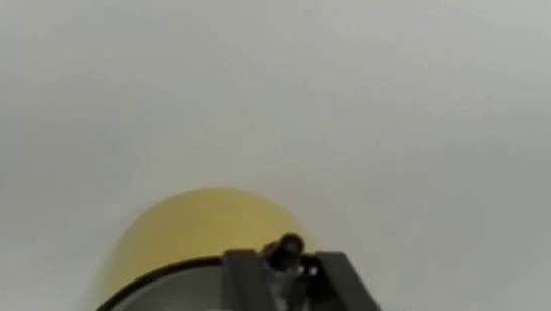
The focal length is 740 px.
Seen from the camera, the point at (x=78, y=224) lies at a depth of 27.7cm.
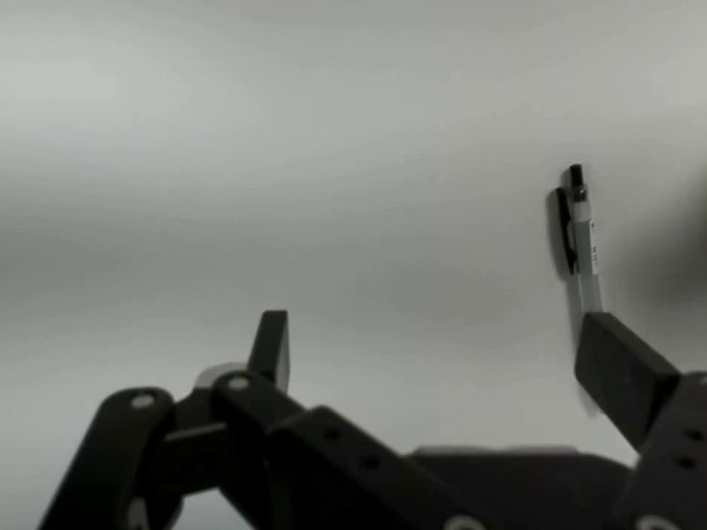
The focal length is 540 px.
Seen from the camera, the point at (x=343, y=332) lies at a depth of 33.5cm.
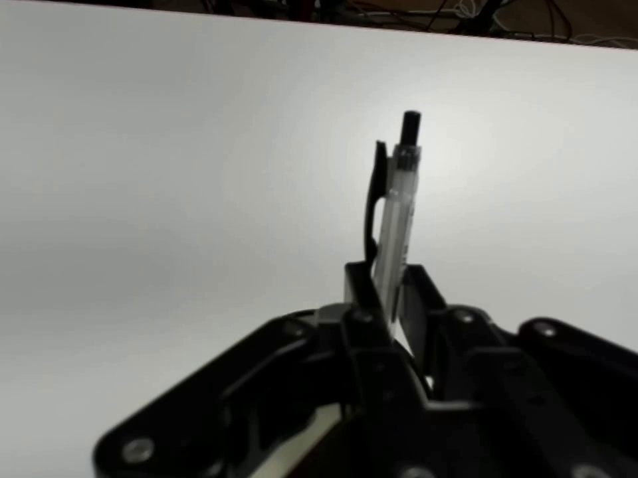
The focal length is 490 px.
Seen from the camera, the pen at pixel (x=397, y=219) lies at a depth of 16.2cm.
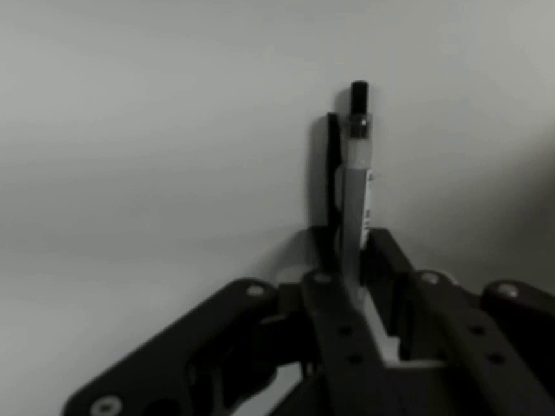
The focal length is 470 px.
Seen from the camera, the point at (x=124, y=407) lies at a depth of 8.3cm.
